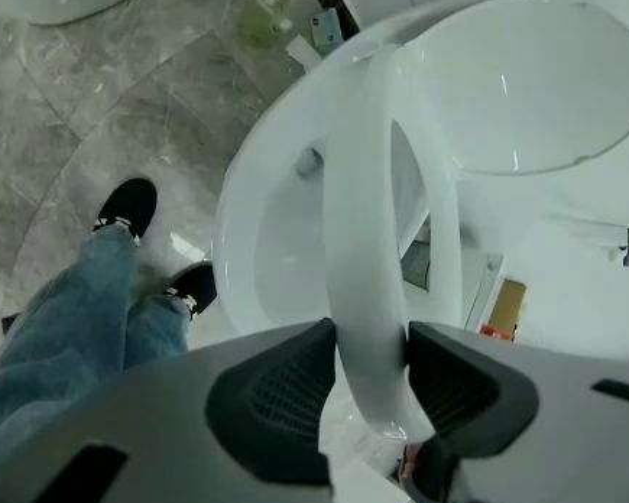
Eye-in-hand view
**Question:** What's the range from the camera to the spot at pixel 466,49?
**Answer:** 19.4 centimetres

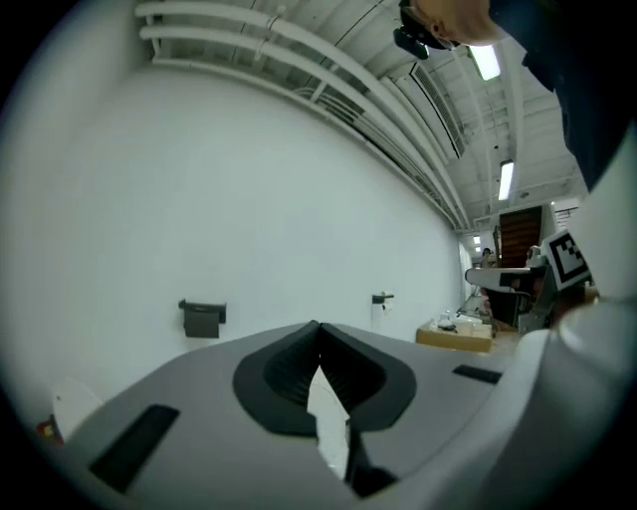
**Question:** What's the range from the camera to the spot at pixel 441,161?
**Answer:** 130.3 centimetres

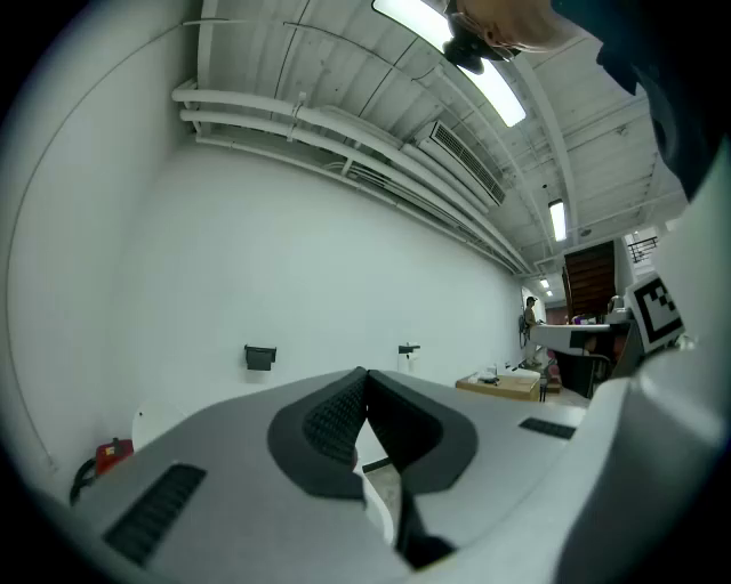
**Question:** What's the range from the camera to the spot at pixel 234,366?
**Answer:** 80.3 centimetres

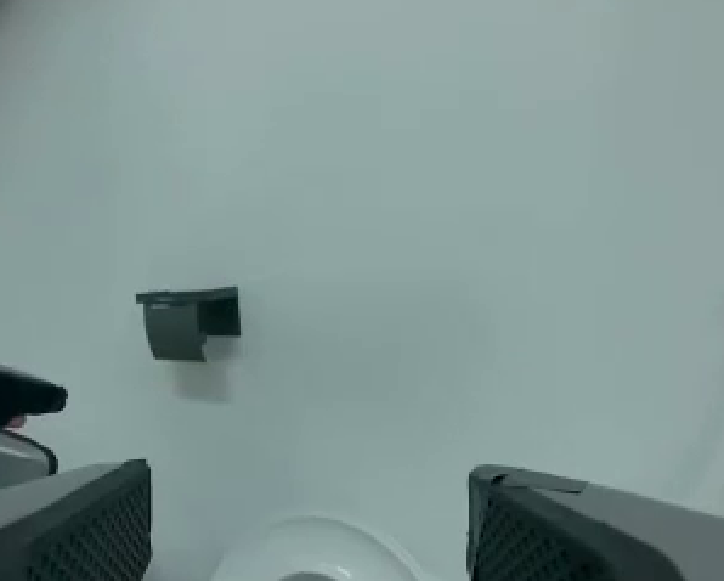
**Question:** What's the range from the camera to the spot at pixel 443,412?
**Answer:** 60.6 centimetres

